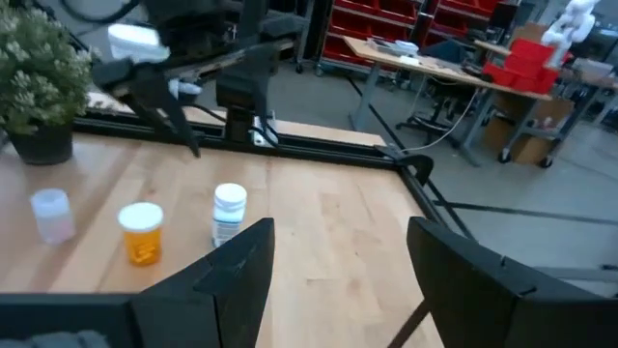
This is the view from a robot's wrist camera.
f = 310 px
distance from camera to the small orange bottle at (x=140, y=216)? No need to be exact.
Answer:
approx. 351 millimetres
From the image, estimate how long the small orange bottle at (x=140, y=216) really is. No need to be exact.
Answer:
approx. 75 millimetres
